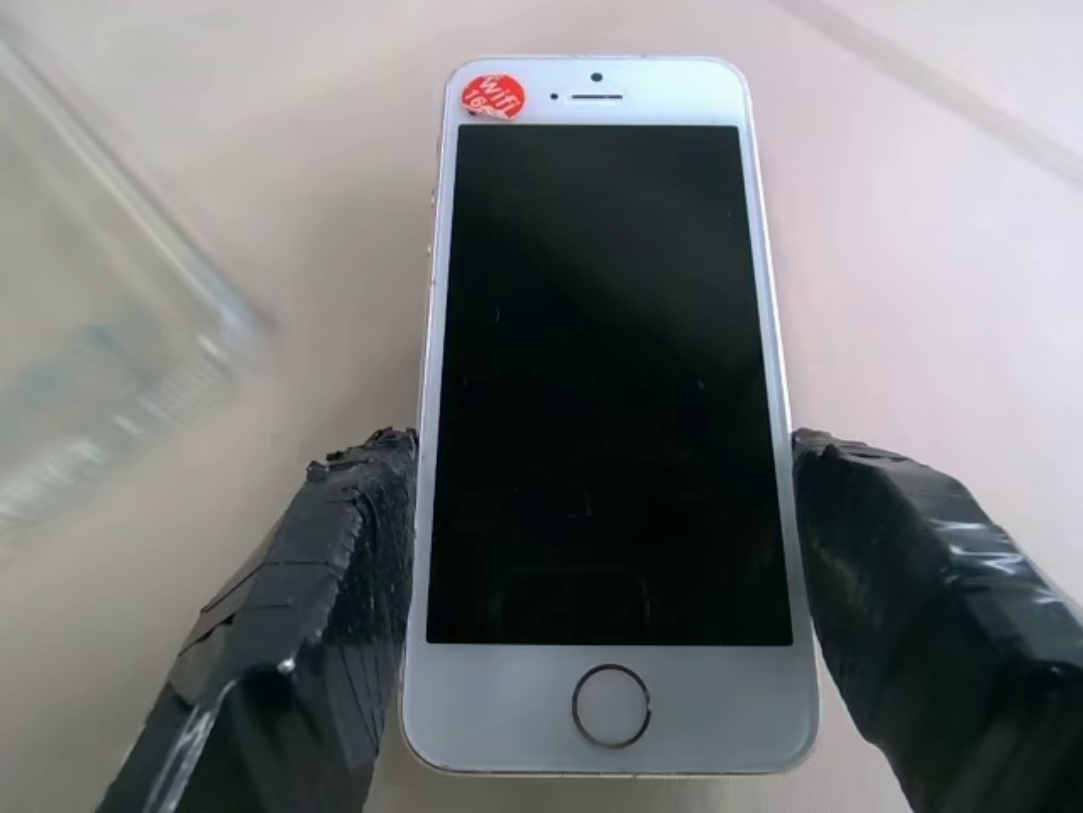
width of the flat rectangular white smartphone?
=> about 5.3 cm
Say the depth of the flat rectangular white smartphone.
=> about 9.7 cm
